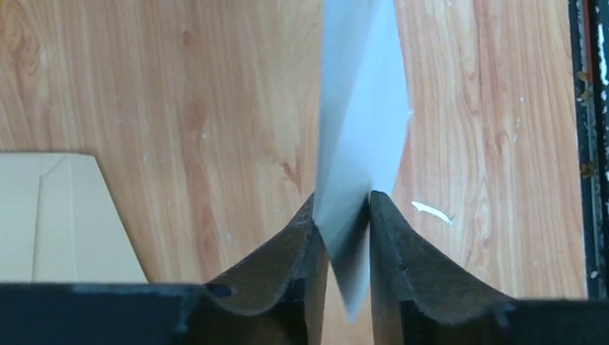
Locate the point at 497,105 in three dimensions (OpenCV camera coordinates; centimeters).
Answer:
(13.4, -4.6, 31.4)

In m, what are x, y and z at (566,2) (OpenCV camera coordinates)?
(0.183, -0.118, 0.305)

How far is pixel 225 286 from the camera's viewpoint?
0.259ft

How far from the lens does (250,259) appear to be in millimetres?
94

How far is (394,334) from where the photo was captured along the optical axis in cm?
7.5

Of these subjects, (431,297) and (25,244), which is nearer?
(431,297)

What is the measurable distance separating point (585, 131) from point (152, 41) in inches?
11.95

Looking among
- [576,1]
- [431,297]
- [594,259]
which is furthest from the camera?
[594,259]

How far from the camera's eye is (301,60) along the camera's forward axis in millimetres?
311

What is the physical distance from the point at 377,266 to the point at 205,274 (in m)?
0.226

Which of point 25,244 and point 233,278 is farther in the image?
point 25,244

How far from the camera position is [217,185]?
1.055 feet

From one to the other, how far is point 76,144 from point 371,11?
27.0 centimetres

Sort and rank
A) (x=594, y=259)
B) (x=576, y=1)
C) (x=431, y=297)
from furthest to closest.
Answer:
(x=594, y=259), (x=576, y=1), (x=431, y=297)

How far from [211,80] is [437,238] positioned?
0.187 m

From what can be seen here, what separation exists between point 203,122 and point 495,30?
0.678 feet

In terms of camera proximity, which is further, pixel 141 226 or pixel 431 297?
pixel 141 226

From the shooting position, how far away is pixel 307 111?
1.034 ft

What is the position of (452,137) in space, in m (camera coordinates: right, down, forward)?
(0.103, -0.024, 0.317)

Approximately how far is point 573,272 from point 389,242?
29.8 centimetres

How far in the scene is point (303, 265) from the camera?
0.089m

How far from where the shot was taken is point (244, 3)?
0.306 metres

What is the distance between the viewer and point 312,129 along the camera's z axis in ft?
1.040
